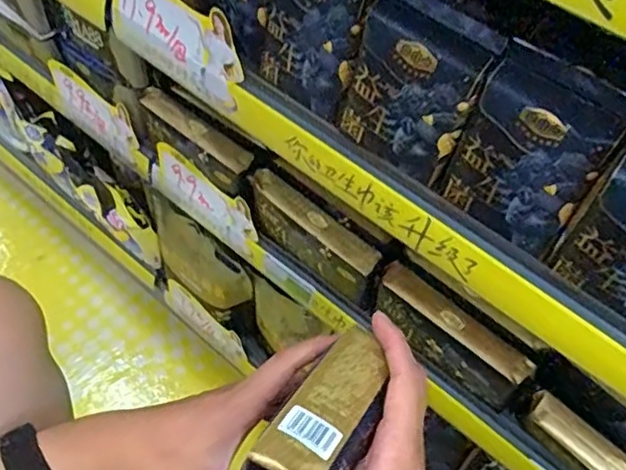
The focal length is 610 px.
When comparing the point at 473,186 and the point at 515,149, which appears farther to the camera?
the point at 473,186

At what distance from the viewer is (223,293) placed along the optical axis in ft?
2.88

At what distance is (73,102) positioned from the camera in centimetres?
85.3

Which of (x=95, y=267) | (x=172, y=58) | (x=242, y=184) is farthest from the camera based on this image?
(x=95, y=267)

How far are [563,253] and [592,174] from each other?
0.07 meters

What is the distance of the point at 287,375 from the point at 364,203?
0.17 m

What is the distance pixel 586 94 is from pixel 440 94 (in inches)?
3.52

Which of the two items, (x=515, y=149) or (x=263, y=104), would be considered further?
(x=263, y=104)

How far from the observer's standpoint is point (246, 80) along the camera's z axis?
54.3 centimetres

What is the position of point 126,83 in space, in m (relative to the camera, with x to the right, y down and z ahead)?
(-0.231, -0.188, 0.758)

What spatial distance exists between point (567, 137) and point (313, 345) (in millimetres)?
210

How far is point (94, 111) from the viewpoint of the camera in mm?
833

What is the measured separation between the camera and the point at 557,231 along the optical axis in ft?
1.38

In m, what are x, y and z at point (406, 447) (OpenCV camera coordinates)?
(0.055, 0.124, 0.358)

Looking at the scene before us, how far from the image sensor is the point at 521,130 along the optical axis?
386mm

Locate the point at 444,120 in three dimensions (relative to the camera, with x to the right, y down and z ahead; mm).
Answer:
(90, -79, 419)

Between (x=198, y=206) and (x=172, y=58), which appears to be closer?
(x=172, y=58)

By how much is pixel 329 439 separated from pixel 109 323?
2.969ft

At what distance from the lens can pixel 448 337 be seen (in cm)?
60.7

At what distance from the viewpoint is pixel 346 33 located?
0.45 meters

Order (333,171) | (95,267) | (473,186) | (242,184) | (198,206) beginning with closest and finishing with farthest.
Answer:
(473,186), (333,171), (242,184), (198,206), (95,267)

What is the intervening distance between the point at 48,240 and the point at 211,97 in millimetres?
792

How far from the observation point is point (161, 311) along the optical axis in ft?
3.82
